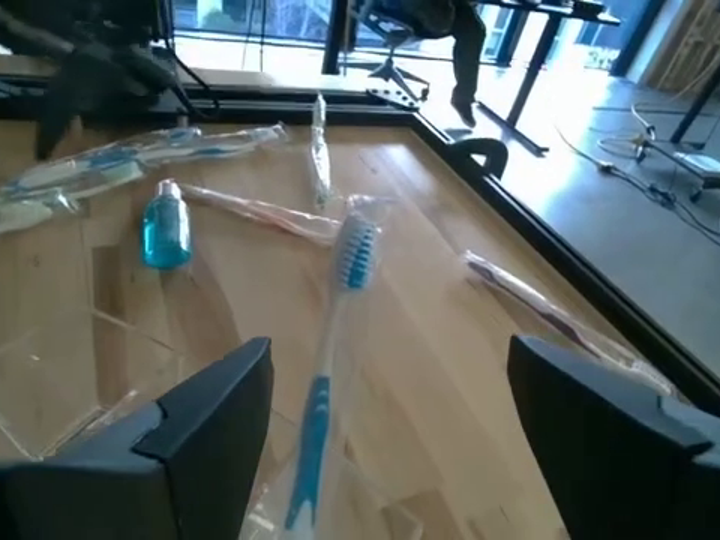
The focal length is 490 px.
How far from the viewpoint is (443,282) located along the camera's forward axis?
42.9cm

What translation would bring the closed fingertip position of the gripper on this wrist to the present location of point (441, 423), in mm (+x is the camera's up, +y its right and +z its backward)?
(-80, 43, -203)

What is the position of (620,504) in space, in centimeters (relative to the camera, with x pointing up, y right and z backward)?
(-3.4, 3.8, -7.1)

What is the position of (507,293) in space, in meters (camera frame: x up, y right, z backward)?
(-0.021, 0.132, -0.436)

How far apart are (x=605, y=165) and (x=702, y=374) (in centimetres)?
294.4

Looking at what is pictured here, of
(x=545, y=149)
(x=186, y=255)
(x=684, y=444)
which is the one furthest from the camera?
(x=545, y=149)

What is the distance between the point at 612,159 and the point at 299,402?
10.790 feet

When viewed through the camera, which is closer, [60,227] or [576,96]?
[60,227]

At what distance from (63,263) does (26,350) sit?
0.081 m

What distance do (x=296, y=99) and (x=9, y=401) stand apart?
48.1cm

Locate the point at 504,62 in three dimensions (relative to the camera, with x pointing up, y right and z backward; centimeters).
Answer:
(157.8, 109.9, -368.2)

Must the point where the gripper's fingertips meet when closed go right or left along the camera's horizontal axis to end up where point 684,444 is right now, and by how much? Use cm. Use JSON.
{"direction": "right", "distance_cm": 3.2}

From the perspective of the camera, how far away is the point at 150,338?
1.031 ft

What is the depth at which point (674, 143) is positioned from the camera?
3.325 meters

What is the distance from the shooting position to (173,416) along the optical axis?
0.220 feet

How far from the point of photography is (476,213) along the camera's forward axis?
0.535 metres

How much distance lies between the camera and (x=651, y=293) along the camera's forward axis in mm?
2036

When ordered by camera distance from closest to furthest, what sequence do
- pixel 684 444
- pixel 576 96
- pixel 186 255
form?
pixel 684 444 < pixel 186 255 < pixel 576 96

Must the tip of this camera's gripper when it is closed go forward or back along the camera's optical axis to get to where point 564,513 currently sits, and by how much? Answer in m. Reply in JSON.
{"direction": "back", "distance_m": 0.023}

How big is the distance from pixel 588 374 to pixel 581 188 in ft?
9.474

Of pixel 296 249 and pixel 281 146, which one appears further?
pixel 281 146

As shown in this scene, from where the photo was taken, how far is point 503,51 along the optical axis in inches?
144.29

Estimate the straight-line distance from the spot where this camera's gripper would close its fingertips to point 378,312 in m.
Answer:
0.272

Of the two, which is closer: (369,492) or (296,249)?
(369,492)

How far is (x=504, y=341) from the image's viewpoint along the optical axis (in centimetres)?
38.6

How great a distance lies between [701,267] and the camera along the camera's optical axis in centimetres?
229.0

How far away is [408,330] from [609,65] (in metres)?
4.856
